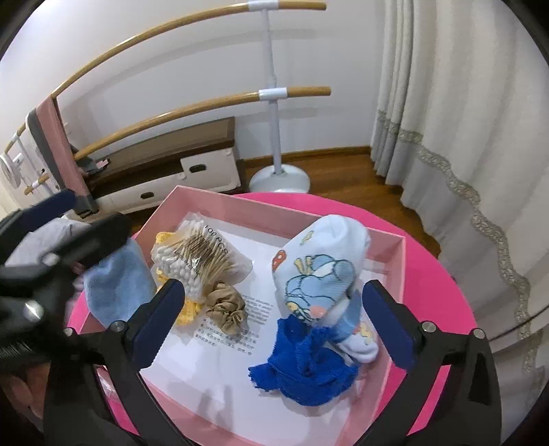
- What's the z-distance of the tan scrunchie seen at [226, 309] from the camera?
- about 18.2 cm
- The point seen at [323, 268] or the light blue cloth seen at [118, 285], which one's closer?
- the point seen at [323, 268]
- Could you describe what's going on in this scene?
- A pink box with a pale inside sits on a bright pink surface, holding several crumpled soft items in blue, white, yellow and brown. Black gripper parts frame the view on both sides. Behind it are a white wall, wooden rails, a wooden floor and a pale curtain with a patterned trim.
- Give me the depth of the pink box seen at [240, 207].
- about 25.8 cm
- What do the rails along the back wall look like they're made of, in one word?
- Wood
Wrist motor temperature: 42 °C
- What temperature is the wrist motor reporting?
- The wrist motor is reporting 42 °C.
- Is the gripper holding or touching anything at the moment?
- The gripper's black fingers are open, with nothing clearly held between them.
